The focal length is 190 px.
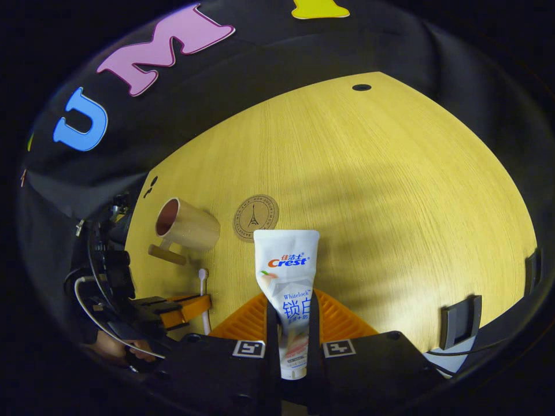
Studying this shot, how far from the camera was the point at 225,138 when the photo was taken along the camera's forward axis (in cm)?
52.0

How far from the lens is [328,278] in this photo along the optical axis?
0.696 feet

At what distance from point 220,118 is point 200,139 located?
12.0 cm

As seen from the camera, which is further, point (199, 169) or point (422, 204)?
point (199, 169)

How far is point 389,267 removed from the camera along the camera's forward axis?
18.2cm

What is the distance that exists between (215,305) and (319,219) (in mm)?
240

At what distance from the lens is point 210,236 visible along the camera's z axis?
1.024 feet

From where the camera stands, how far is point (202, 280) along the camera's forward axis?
295 mm

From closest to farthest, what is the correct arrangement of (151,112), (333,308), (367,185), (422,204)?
(333,308)
(422,204)
(367,185)
(151,112)

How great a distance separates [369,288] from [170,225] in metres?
0.33

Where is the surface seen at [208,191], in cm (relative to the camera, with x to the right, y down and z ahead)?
(-16.3, -4.5, 41.8)

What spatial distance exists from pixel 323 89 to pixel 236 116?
0.31m

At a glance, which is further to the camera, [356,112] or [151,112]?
[151,112]

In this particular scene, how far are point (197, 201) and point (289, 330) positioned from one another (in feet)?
1.31

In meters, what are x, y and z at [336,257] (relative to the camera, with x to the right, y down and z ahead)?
(0.076, 0.073, 0.220)

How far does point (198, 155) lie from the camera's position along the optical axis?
21.59 inches

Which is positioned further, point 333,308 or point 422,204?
point 422,204

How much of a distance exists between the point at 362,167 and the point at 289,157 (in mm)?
143

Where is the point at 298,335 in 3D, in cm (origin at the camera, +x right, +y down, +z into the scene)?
(1.4, 10.5, 10.3)

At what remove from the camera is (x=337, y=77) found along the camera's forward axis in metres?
0.44

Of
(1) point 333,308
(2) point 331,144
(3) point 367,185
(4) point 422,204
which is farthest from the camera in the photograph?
(2) point 331,144

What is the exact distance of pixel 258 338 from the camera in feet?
0.24

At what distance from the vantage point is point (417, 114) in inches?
10.25
